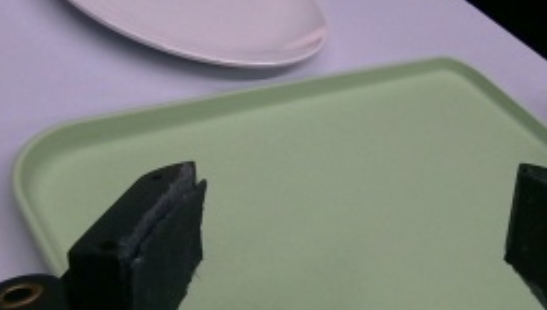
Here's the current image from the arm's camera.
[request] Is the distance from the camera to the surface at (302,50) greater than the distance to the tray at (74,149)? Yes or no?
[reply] Yes.
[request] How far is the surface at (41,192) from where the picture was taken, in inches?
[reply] Around 8 inches.
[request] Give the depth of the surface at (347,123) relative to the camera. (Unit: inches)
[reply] Around 12 inches.
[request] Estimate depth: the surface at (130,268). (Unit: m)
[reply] Around 0.07 meters.
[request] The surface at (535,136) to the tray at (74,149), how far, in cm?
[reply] Around 36 centimeters.
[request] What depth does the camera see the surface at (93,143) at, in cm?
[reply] Around 22 centimeters.
